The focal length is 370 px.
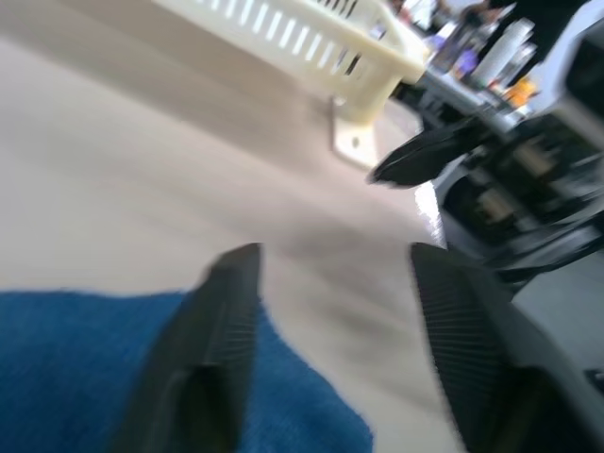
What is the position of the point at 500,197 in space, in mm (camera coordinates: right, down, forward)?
(109, -16, 203)

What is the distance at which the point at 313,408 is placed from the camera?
5.55 inches

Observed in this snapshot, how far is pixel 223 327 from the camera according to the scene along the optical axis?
7.0cm

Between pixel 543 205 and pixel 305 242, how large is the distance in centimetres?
12.4

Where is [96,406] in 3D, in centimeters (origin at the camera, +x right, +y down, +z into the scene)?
(-6.1, 5.3, 10.9)

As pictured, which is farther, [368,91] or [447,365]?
[368,91]

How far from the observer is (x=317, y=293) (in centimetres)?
19.0

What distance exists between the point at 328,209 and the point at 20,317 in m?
0.180

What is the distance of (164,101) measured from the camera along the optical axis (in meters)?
0.253

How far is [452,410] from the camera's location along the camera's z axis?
3.01 inches

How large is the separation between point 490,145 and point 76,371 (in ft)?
0.685

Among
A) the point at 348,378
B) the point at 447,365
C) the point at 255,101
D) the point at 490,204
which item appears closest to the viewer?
the point at 447,365

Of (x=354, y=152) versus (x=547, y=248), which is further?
(x=354, y=152)

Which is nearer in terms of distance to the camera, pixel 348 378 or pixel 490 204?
pixel 348 378

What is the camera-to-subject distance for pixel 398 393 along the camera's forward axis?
0.169 metres

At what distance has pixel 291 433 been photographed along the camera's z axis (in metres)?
0.129

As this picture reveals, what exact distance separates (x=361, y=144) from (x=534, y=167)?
185mm

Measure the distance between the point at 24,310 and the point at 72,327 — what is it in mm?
16

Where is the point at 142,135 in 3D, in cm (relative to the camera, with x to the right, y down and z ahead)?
(-9.3, -5.4, 21.7)

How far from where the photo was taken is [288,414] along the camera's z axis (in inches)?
5.24

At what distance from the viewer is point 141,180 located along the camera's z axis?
0.190 meters

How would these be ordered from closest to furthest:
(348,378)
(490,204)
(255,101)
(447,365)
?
(447,365)
(348,378)
(490,204)
(255,101)

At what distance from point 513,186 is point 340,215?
106mm
